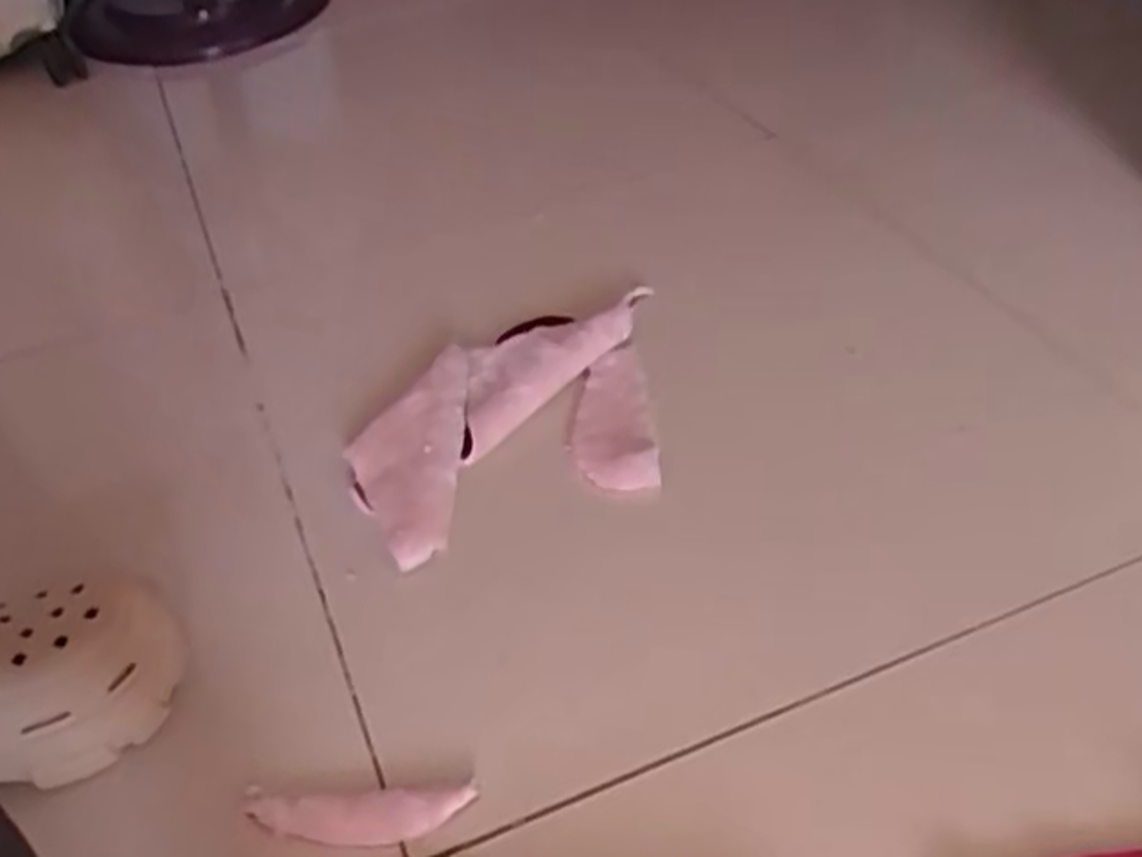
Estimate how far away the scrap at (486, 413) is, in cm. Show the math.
Endpoints: (351, 484), (644, 384)
Actual size ≈ 22.9 cm
Size in pixels = √((644 - 351)² + (484 - 384)²) = 310 px
Focal length ≈ 1010 px
Distance = focal length × actual size / size in pixels = 1010 × 22.9 / 310 = 74.6 cm
